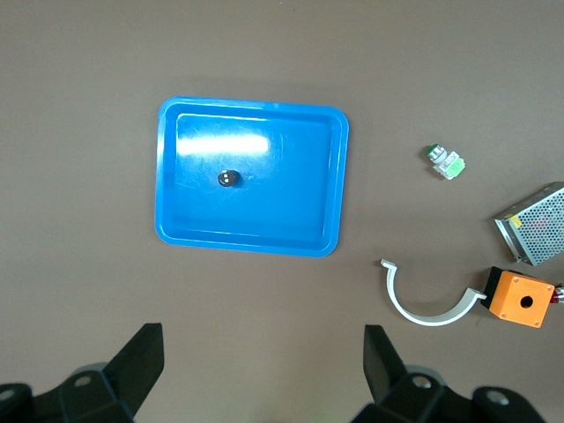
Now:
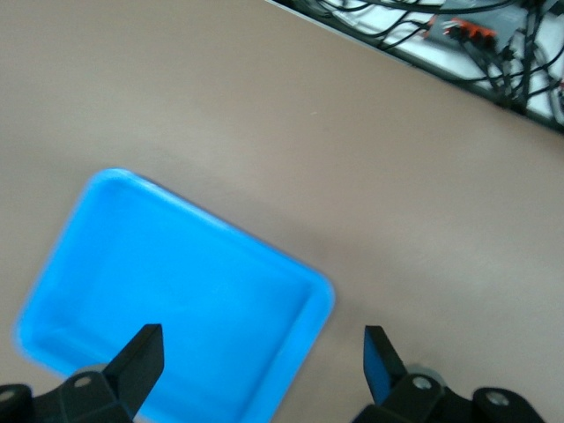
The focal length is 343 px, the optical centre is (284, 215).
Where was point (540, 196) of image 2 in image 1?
out of view
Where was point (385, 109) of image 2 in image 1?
out of view
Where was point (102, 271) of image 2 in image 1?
[192, 173]
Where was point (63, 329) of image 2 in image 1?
[183, 221]
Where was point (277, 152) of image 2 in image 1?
[269, 40]
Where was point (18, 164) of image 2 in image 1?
[110, 127]
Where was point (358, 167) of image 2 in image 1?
[328, 25]
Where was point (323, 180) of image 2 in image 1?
[309, 45]
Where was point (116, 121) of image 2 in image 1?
[158, 69]
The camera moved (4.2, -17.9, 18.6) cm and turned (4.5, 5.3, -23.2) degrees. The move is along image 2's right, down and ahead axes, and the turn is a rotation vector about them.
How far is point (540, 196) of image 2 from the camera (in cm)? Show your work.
Match in image 1: out of view, so can't triangulate
Estimated depth ≈ 44.1 cm
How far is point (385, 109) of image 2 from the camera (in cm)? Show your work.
Match in image 1: out of view, so can't triangulate
Estimated depth ≈ 43.6 cm
